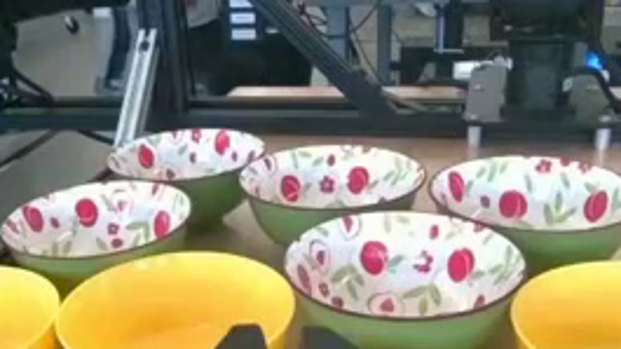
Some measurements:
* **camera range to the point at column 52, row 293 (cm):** 40
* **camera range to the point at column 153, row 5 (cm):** 76
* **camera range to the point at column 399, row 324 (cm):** 36
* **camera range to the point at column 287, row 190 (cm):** 55
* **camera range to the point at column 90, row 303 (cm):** 40
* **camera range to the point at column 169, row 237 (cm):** 46
